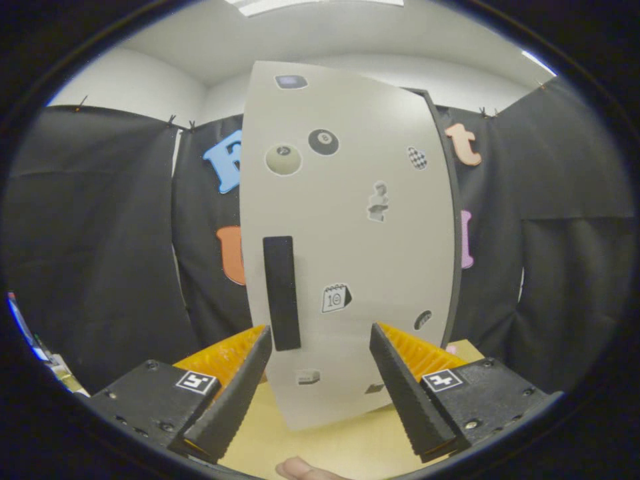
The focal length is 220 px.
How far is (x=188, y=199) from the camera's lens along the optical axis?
96.1 centimetres

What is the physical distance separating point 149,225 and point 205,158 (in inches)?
19.55

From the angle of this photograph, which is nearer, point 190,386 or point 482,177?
point 190,386

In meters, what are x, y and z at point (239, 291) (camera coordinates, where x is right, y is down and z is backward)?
(-0.377, 0.274, -0.942)

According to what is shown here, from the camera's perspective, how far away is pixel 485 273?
823 mm

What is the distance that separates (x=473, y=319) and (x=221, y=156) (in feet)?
5.25

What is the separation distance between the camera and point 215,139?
0.97 metres

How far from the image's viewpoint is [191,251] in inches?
37.64

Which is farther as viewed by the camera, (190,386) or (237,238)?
(237,238)

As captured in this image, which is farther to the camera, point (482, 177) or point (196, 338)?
point (196, 338)

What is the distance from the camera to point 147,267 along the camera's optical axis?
78.8cm

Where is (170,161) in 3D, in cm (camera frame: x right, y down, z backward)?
(-80.5, -50.0, -91.1)

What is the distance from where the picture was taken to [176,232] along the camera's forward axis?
956 mm

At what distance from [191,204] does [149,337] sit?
803 millimetres

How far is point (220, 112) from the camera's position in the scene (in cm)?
109.6

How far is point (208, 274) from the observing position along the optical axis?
0.95 metres

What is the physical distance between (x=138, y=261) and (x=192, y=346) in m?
0.61
